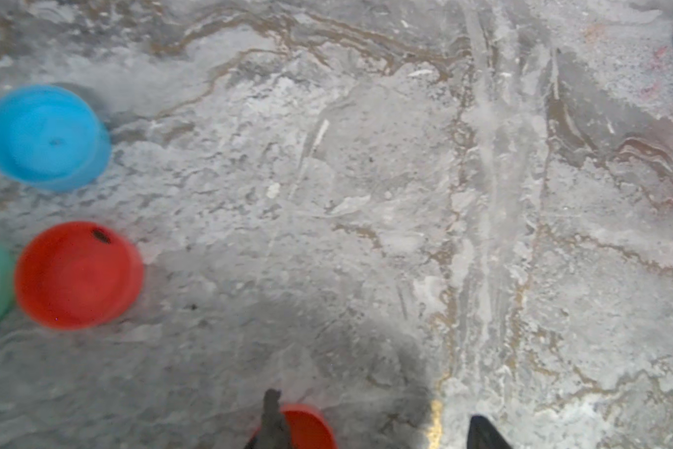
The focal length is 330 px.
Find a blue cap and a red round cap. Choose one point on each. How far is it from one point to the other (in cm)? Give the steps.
Blue cap: pixel (43, 133), depth ≈ 9.0 cm
Red round cap: pixel (79, 266), depth ≈ 8.8 cm
Gap across the image ≈ 3.6 cm
Depth gap = 9.0 - 8.8 = 0.2 cm
Distance = √(gap across the image² + depth gap²) = √(3.6² + 0.2²) = 3.6 cm
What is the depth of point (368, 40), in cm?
12.2
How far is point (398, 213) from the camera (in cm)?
11.6
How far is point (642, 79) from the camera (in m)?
0.153
